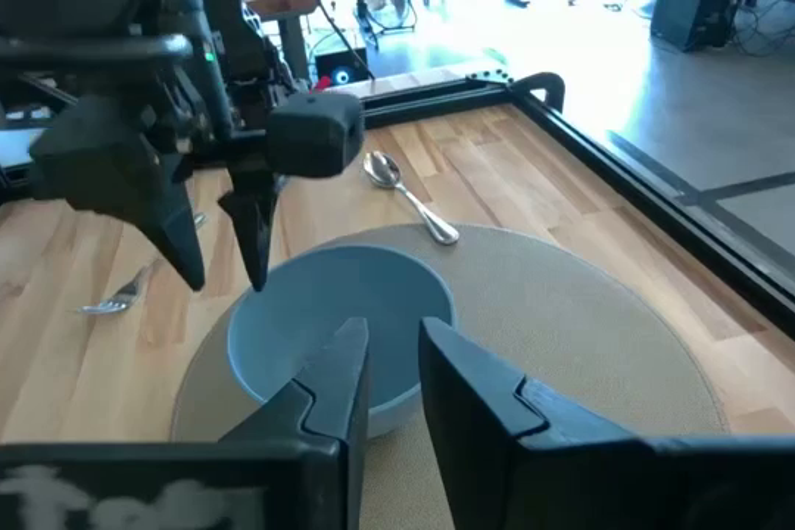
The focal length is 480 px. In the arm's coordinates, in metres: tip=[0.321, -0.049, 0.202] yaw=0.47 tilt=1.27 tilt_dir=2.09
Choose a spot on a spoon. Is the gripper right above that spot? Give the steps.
Spoon: at (407, 192)
Going straight down, the gripper lands: below the picture
Offset right in the picture ≈ 0.013 m
Offset up in the picture ≈ 0.393 m
Picture right, in the arm's axes = (cos(yaw), sin(yaw)) = (cos(0.47), sin(0.47)) = (0.892, 0.453)
Picture up, in the arm's axes = (-sin(yaw), cos(yaw)) = (-0.453, 0.892)
Move = offset right × picture right + offset up × picture up = 0.013 × (0.892, 0.453) + 0.393 × (-0.453, 0.892) = (-0.166, 0.356) m
New position = tip + move = (0.321, -0.049) + (-0.166, 0.356) = (0.155, 0.307) m
Length of the move = √((-0.166)² + 0.356²) = 0.393 m
Lined up (within 0.02 m)? 0.393 ≥ 0.02, so no
